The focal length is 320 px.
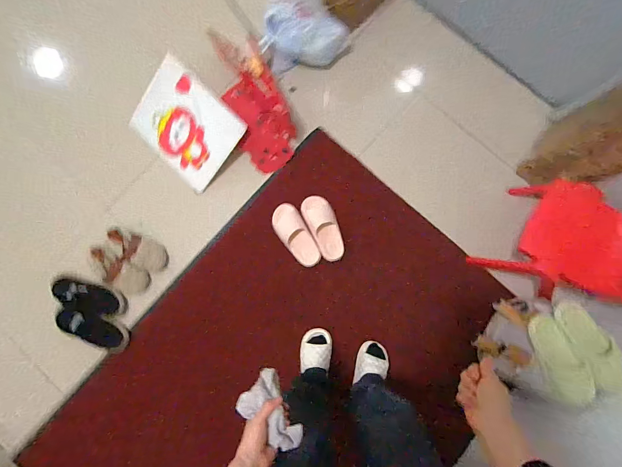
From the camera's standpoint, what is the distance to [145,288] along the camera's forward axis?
3.811 feet

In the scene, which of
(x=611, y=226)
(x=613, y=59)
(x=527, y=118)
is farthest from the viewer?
(x=527, y=118)

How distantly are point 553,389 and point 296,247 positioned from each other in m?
0.860

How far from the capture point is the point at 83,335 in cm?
108.3

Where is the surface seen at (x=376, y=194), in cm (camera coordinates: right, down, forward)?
(24.7, -14.9, 125.2)

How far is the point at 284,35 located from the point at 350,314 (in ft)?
3.405

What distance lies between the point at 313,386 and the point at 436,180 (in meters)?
1.000

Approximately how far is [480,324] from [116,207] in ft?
4.509

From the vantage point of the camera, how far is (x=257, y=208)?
1249 mm

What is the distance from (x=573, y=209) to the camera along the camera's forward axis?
109.5 cm

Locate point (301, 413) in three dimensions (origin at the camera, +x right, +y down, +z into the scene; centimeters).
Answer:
(-3.4, 60.4, 107.7)

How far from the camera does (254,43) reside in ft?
4.132

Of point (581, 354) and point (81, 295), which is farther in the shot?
point (81, 295)

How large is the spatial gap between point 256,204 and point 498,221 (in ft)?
3.228

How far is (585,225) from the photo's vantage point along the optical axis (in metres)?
1.079

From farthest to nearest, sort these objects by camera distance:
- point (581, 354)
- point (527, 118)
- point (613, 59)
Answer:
point (527, 118) → point (613, 59) → point (581, 354)

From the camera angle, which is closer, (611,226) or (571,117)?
(611,226)

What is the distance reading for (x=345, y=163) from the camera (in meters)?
1.280

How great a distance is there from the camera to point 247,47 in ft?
4.139

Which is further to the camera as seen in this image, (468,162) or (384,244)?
(468,162)

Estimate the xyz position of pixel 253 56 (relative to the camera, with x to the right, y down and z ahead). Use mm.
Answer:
(-226, -690, 1260)

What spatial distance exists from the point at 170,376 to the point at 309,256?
0.670 metres

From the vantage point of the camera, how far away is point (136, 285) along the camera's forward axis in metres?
1.152
